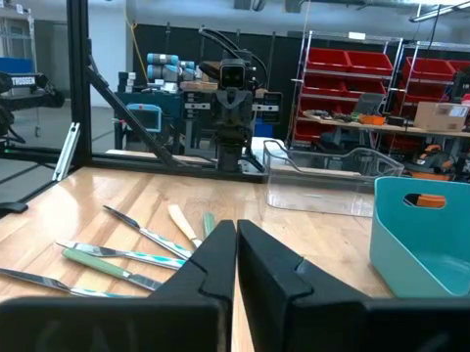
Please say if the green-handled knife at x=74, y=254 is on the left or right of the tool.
Left.

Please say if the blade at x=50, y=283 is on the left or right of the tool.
Left.

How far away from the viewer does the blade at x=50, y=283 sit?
34.9cm.

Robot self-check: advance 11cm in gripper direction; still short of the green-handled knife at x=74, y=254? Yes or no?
Yes.

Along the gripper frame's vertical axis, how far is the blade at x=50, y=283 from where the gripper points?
Down by 17.7cm.

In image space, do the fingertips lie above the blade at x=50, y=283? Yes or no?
Yes.

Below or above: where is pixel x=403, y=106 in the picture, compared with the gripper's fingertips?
Above.

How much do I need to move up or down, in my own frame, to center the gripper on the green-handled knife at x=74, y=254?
Down by 17.5cm.

